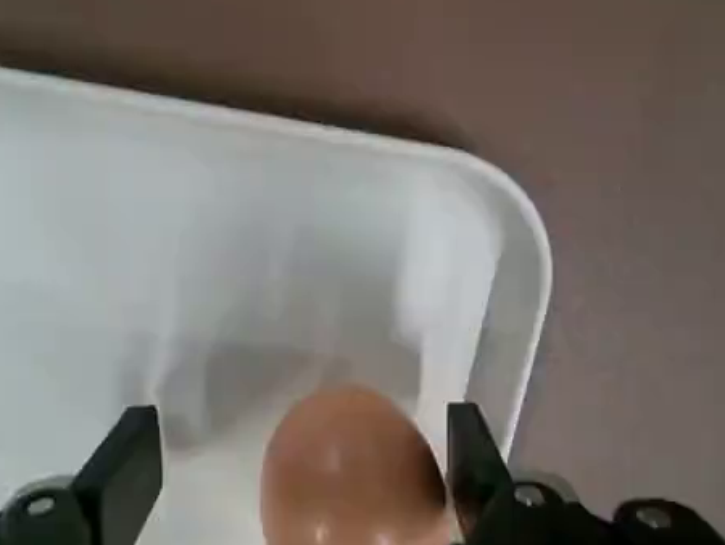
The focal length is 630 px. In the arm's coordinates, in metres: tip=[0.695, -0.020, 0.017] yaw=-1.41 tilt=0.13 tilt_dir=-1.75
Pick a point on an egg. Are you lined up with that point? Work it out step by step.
Egg: pixel (352, 484)
Going straight down, the gripper lands at: (307, 419)
Offset right in the image ≈ 0.008 m
Offset up in the image ≈ -0.002 m
Image right, in the arm's axes = (cos(yaw), sin(yaw)) = (cos(-1.41), sin(-1.41)) = (0.160, -0.987)
Image up, in the arm's axes = (-sin(yaw), cos(yaw)) = (0.987, 0.160)
Move = offset right × image right + offset up × image up = 0.008 × (0.160, -0.987) + (-0.002) × (0.987, 0.160) = (-0.001, -0.008) m
Goal = tip + move = (0.695, -0.020) + (-0.001, -0.008) = (0.694, -0.028) m
Distance to move = √((-0.001)² + (-0.008)²) = 0.008 m
Lined up (within 0.02 m)? 0.008 < 0.02, so yes
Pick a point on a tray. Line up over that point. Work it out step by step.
Tray: pixel (55, 253)
Going straight down, the gripper lands at: (307, 419)
Offset right in the image ≈ -0.060 m
Offset up in the image ≈ 0.043 m
Image right, in the arm's axes = (cos(yaw), sin(yaw)) = (cos(-1.41), sin(-1.41)) = (0.160, -0.987)
Image up, in the arm's axes = (-sin(yaw), cos(yaw)) = (0.987, 0.160)
Move = offset right × image right + offset up × image up = -0.060 × (0.160, -0.987) + 0.043 × (0.987, 0.160) = (0.033, 0.066) m
Goal = tip + move = (0.695, -0.020) + (0.033, 0.066) = (0.728, 0.046) m
Distance to move = √(0.033² + 0.066²) = 0.074 m
Lined up already (within 0.02 m)? 0.074 ≥ 0.02, so no
